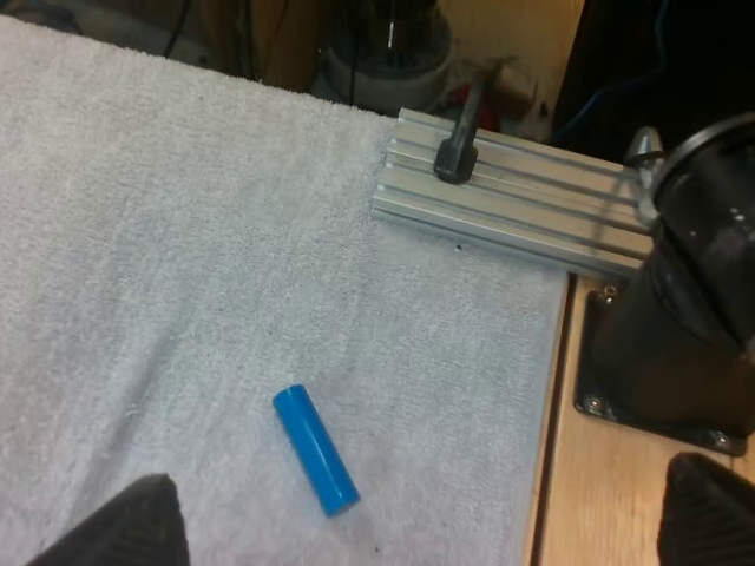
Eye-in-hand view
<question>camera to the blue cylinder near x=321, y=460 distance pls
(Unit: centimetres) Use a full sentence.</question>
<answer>From the lens, the blue cylinder near x=321, y=460 is about 33.8 centimetres away.</answer>
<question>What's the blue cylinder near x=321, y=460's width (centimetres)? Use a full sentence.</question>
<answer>To grasp the blue cylinder near x=321, y=460, the gripper must open about 1.7 centimetres.</answer>
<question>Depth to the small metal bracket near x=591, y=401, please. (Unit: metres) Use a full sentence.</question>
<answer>Relative to the camera, the small metal bracket near x=591, y=401 sits at a depth of 0.380 metres.</answer>
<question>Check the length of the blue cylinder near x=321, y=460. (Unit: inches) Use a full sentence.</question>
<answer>Based on the photo, the length of the blue cylinder near x=321, y=460 is estimated at 2.6 inches.</answer>
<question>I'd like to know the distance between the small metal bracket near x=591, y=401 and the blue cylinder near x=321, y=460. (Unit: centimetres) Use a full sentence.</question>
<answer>The straight-line distance between the small metal bracket near x=591, y=401 and the blue cylinder near x=321, y=460 is 14.6 centimetres.</answer>
